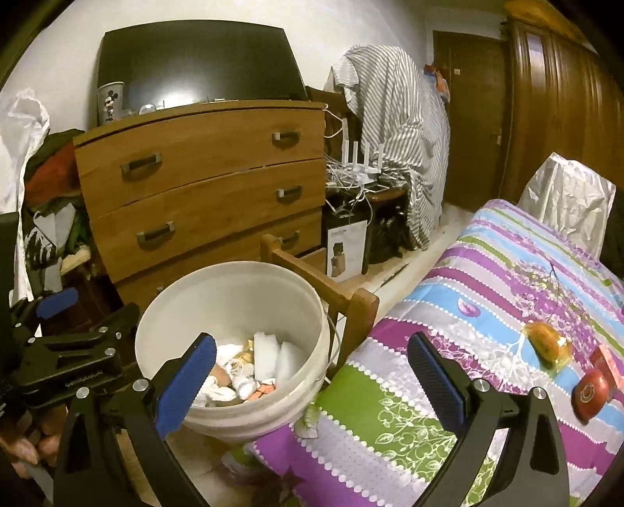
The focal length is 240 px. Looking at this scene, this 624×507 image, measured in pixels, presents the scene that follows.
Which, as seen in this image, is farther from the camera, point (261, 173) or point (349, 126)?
point (349, 126)

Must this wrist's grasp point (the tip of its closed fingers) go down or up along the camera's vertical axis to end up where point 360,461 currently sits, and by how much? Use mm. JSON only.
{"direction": "down", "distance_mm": 136}

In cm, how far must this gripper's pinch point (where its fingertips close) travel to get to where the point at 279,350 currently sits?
29.6

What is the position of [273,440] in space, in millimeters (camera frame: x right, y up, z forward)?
(-40, -185, 204)

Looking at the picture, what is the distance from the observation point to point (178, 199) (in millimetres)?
541

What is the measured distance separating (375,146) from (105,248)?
137.3cm

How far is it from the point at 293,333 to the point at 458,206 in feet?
8.70

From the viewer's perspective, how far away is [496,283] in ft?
1.25

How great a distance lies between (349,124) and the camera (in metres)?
1.29

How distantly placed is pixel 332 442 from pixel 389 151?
1.36 metres

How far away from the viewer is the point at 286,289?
36.3cm

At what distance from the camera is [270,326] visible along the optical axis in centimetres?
41.8

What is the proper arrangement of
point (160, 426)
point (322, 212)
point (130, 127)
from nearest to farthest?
1. point (160, 426)
2. point (130, 127)
3. point (322, 212)

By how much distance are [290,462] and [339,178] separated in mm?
1083

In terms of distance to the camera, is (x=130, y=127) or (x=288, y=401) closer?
(x=288, y=401)

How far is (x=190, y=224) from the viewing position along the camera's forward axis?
594 millimetres

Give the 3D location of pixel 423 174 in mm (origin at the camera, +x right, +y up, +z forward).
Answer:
(698, 574, 1306)

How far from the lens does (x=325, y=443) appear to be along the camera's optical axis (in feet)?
0.58

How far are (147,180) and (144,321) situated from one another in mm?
395

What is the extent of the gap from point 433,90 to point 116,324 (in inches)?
95.28

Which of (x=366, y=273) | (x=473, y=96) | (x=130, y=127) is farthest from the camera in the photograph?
(x=473, y=96)

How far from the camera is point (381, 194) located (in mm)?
1089

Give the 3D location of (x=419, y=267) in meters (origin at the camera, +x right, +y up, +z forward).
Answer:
(0.643, -0.006, 1.325)

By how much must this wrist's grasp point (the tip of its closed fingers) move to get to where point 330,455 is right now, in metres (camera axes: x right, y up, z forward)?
(0.016, -0.134, 0.037)

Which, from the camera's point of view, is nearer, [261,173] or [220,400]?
[220,400]

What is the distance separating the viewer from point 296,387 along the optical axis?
21.5cm

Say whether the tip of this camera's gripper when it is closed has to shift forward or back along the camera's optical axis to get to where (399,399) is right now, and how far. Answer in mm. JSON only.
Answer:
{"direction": "forward", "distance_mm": 79}
